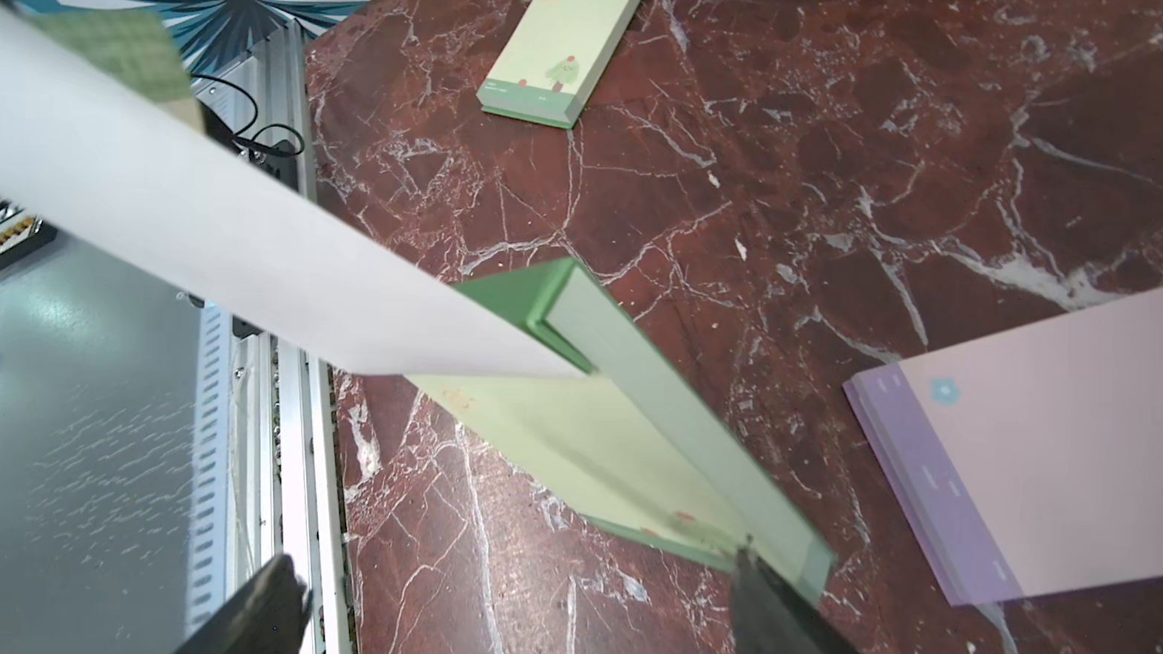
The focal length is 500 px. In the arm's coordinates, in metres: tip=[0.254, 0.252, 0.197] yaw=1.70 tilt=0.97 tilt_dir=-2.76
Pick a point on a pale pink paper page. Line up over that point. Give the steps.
Pale pink paper page: at (1086, 423)
Where the gripper would land: (639, 566)
Gap right in the image: about 0.188 m
Gap up in the image: about 0.052 m
Image right, in the arm's axes = (cos(yaw), sin(yaw)) = (cos(1.70), sin(1.70)) = (-0.129, 0.992)
Image up, in the arm's axes = (-sin(yaw), cos(yaw)) = (-0.992, -0.129)
Move = gap right * image right + gap up * image up = 0.188 * (-0.129, 0.992) + 0.052 * (-0.992, -0.129) = (-0.076, 0.180) m
New position = tip + move = (0.254, 0.252) + (-0.076, 0.180) = (0.178, 0.432) m
Length of the move = sqrt((-0.076)^2 + 0.180^2) = 0.195 m
Already lined up (within 0.02 m)? 0.195 >= 0.02, so no
